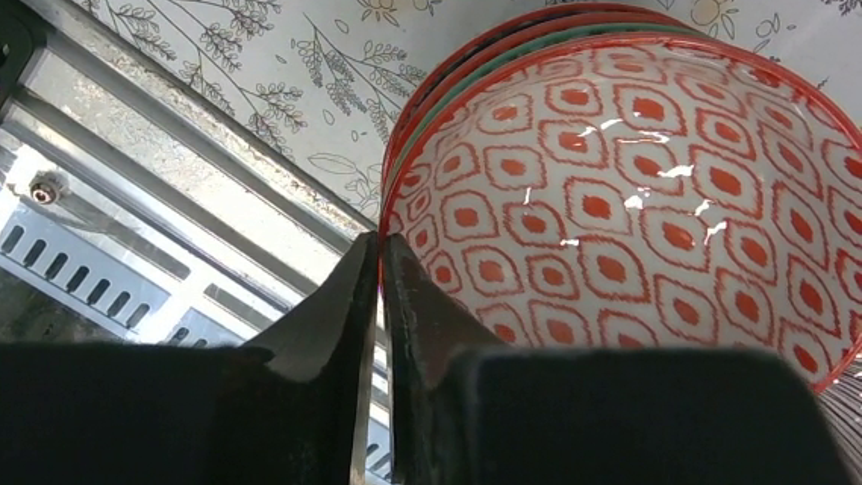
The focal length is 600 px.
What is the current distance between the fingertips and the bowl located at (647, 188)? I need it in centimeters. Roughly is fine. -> 9cm
